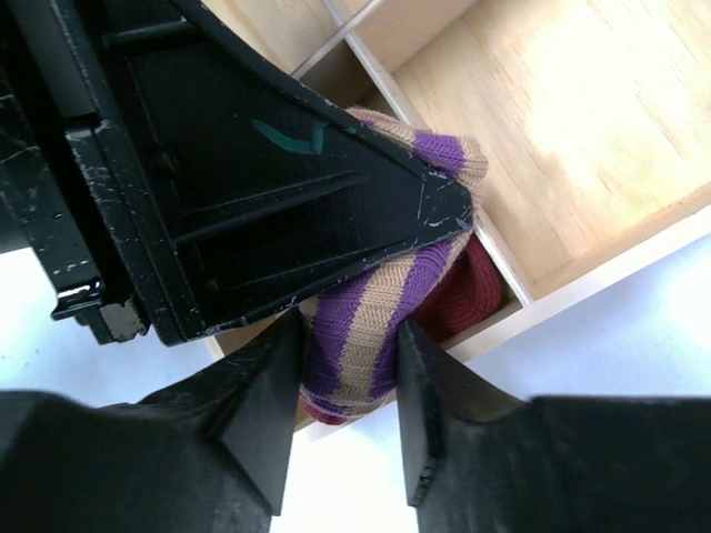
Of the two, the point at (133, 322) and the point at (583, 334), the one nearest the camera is the point at (133, 322).
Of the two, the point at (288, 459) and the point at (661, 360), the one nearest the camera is the point at (288, 459).
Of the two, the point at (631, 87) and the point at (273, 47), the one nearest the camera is the point at (631, 87).
